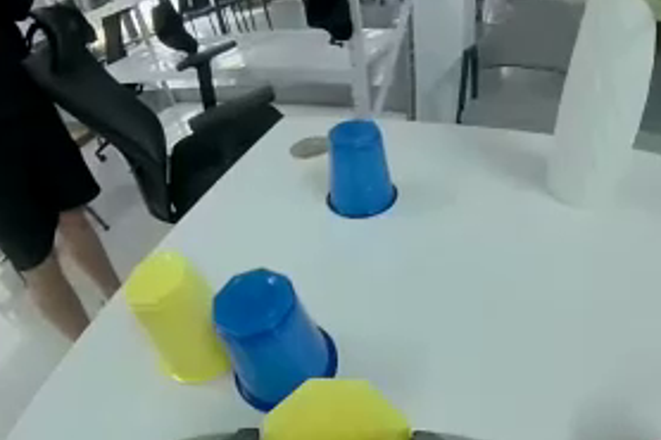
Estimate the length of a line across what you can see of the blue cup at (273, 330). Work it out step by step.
Physical span: about 4.8 cm
Opposite edges: (230, 354), (305, 314)
Span in the image = sqrt((305 - 230)^2 + (354 - 314)^2) = 85 px
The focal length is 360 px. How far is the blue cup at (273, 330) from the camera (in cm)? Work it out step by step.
Distance from the camera = focal length * physical span / span in the image = 360 * 4.8 / 85 = 20.3 cm
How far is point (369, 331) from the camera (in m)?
0.256
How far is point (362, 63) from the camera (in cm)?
108.7
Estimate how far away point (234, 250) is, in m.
0.337
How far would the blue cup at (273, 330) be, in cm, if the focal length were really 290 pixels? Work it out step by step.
Distance from the camera = focal length * physical span / span in the image = 290 * 4.8 / 85 = 16.4 cm
